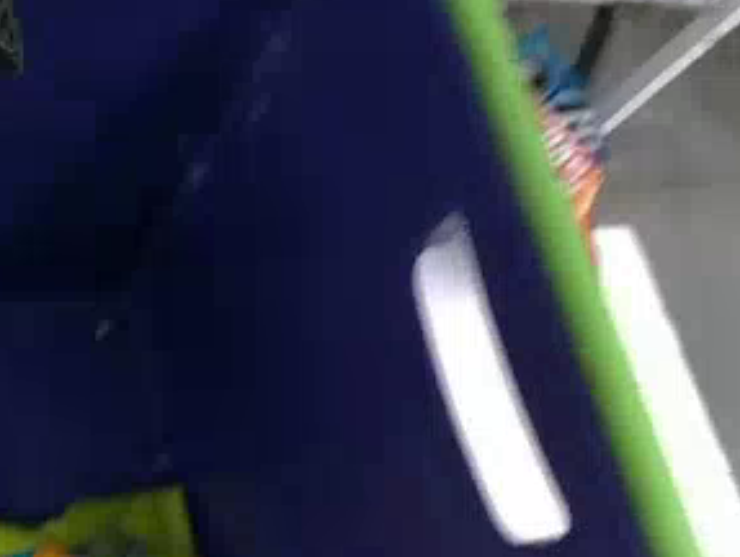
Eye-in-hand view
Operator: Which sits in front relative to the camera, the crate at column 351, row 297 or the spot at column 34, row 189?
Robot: crate at column 351, row 297
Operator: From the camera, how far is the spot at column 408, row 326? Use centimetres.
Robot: 34.7
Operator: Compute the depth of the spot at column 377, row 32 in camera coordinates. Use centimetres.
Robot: 33.5
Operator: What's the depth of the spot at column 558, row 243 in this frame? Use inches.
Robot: 11.1
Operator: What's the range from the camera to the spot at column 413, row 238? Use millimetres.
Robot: 337
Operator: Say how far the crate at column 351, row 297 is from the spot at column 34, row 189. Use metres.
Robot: 0.156
